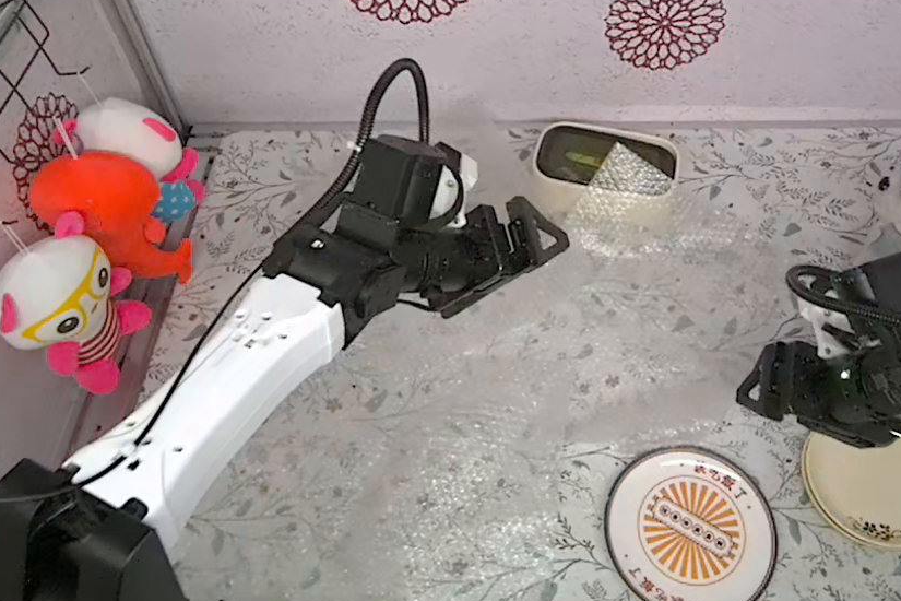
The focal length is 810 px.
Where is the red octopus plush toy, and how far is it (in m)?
(75, 183), 0.908 m
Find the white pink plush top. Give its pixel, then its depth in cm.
(116, 125), 95.9 cm
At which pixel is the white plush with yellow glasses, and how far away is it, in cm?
(58, 294), 80.1 cm
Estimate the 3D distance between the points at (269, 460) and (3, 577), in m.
0.492
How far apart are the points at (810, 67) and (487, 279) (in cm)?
73.8
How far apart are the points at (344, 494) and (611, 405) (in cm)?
31.4
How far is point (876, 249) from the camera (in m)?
0.988
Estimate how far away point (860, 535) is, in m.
0.841
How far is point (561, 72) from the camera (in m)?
1.216
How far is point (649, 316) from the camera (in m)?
1.033
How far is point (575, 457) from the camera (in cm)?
91.5
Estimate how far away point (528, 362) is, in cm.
98.3
